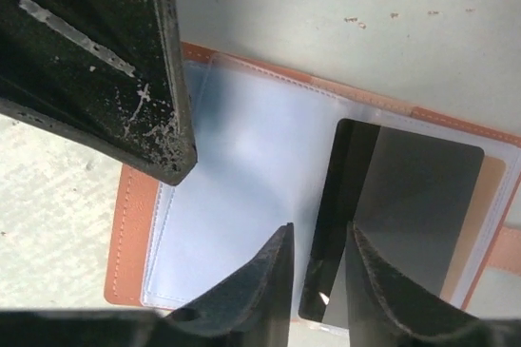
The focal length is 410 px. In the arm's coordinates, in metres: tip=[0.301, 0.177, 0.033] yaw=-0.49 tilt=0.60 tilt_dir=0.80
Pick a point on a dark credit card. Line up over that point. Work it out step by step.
Dark credit card: at (420, 198)
Where the gripper would land: (309, 213)
Gap right in the image ~ 0.049 m
Gap up in the image ~ 0.004 m
Image right, in the arm's axes = (cos(yaw), sin(yaw)) = (cos(-0.49), sin(-0.49)) = (0.882, -0.471)
Image up, in the arm's axes = (-sin(yaw), cos(yaw)) = (0.471, 0.882)
Move = gap right * image right + gap up * image up = 0.049 * (0.882, -0.471) + 0.004 * (0.471, 0.882) = (0.045, -0.020) m
Target = tip + move = (0.301, 0.177) + (0.045, -0.020) = (0.346, 0.157) m
Length of the move = sqrt(0.045**2 + (-0.020)**2) = 0.049 m
Lined up before moving (within 0.02 m)? 0.049 >= 0.02, so no
